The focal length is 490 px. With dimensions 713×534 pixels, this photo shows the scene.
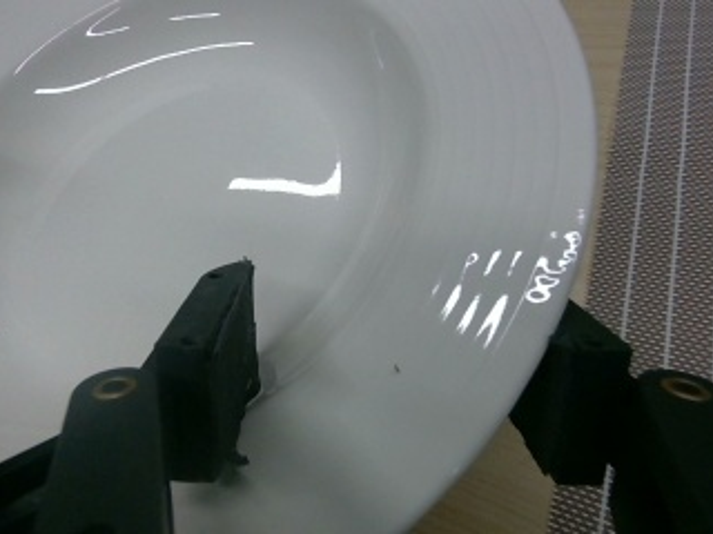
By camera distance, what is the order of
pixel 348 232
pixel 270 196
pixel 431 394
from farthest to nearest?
pixel 270 196, pixel 348 232, pixel 431 394

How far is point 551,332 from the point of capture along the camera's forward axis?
0.231 feet

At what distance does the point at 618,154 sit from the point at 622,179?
13 mm

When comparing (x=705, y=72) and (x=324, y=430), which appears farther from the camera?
(x=705, y=72)

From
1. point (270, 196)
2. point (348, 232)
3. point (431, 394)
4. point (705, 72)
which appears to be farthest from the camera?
point (705, 72)

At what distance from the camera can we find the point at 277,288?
107 millimetres

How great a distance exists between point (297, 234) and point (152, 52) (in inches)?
3.95

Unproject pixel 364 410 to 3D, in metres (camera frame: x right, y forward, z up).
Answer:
(0.001, 0.071, -0.021)

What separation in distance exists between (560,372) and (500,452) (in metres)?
0.098

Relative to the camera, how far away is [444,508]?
0.494 ft

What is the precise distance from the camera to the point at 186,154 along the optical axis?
0.484 ft

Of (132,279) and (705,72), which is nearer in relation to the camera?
(132,279)

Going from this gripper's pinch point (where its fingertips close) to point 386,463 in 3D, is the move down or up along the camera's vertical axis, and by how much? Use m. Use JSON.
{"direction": "down", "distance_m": 0.021}

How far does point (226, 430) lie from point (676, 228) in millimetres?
180

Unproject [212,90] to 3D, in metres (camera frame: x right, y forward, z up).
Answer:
(-0.047, 0.154, 0.058)

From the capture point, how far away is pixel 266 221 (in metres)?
0.121

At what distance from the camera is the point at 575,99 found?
0.267 ft

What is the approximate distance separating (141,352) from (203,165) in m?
0.059

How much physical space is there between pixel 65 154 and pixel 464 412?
0.514 ft

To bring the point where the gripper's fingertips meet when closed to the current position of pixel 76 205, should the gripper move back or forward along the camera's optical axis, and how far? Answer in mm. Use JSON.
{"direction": "forward", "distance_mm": 38}

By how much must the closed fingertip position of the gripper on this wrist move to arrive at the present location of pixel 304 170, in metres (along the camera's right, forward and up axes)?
(-0.015, 0.010, 0.031)

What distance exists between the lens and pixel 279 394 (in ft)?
0.254

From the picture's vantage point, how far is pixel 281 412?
0.075 meters

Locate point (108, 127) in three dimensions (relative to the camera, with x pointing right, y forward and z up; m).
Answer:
(-0.086, 0.161, 0.048)

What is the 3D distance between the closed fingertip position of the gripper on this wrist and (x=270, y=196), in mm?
36

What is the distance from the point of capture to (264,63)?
146 mm

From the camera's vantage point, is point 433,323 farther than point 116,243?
No
